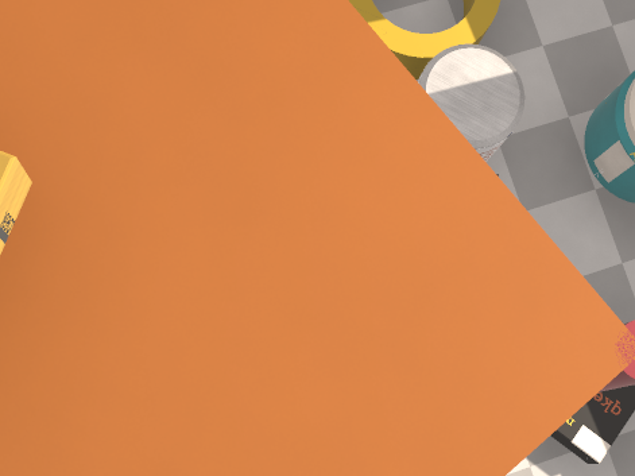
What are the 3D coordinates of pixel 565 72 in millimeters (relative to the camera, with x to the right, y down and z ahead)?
(178, -119, 880)

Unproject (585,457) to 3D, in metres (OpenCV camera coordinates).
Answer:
(0.178, 0.146, 0.815)

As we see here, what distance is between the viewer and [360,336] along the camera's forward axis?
307mm

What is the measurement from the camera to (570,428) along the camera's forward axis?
0.805 metres

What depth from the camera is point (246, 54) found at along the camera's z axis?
31.8cm

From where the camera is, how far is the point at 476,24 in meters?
0.829

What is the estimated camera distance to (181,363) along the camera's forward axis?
302 millimetres

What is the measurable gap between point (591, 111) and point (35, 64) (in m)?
0.625

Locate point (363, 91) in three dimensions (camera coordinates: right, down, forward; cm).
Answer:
(1.2, -3.8, 31.9)

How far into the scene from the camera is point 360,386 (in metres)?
0.304

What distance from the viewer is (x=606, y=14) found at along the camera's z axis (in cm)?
89.1

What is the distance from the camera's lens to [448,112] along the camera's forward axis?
2.424ft

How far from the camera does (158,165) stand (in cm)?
31.1
